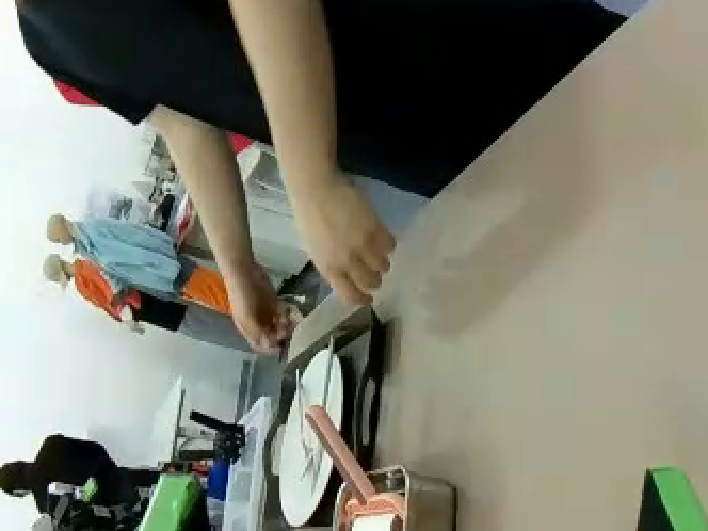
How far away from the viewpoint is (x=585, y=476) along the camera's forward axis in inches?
20.56

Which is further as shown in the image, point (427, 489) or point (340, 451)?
point (340, 451)

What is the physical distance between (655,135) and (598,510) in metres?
0.283

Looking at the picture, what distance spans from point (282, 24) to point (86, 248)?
11.477 ft

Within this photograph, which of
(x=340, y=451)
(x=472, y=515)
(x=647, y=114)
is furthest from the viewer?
(x=340, y=451)

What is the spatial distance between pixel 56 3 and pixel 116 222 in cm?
329.0

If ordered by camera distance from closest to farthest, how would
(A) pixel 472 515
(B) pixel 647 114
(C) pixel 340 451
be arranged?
(B) pixel 647 114
(A) pixel 472 515
(C) pixel 340 451

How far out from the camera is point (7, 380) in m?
4.484

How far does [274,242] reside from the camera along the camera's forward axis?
400.9 cm

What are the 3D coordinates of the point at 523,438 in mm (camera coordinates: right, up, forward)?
(138, -142, 614)

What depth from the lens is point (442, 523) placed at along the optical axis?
26.27 inches

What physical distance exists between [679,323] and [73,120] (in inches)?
214.40

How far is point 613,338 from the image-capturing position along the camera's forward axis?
0.537 metres

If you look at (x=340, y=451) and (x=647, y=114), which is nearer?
(x=647, y=114)

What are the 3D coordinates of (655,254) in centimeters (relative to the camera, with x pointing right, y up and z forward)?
(21.3, 0.8, 51.8)

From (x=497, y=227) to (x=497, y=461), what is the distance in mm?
240

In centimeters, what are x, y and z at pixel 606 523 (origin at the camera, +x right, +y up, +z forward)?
(17.0, -17.6, 48.6)

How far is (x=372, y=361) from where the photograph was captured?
95.1 cm

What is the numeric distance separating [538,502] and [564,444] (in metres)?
0.052

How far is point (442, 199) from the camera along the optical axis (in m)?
0.910

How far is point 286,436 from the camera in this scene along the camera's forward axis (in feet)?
4.001

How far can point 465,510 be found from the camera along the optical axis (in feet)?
2.189
